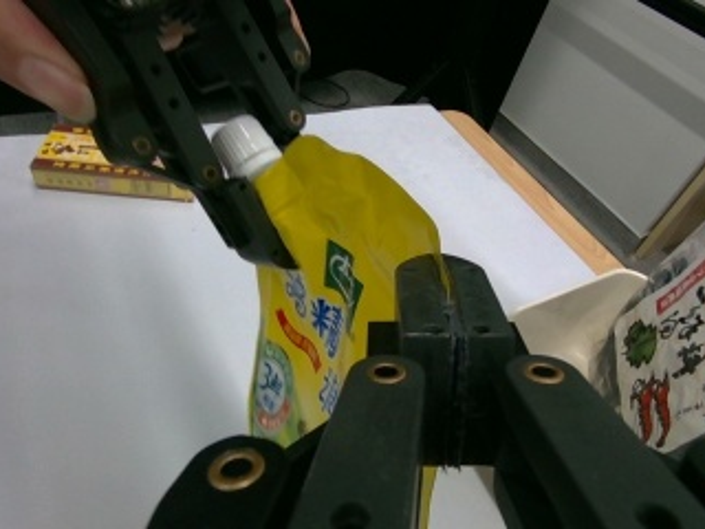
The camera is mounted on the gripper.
[request] Say the depth of the pouch at 335,274.
A. 43 mm B. 84 mm C. 317 mm D. 164 mm
[reply] D
[request] depth of the spot at 653,62
A. 530 mm B. 1237 mm C. 347 mm D. 810 mm
[reply] B
[request] Depth-wise, the spot at 188,117 or the spot at 14,320: which comes first?
A. the spot at 188,117 B. the spot at 14,320
[reply] A
[request] Let me know whether the spot at 208,157 is farther from the camera than 100 mm.
A. No B. Yes
[reply] B
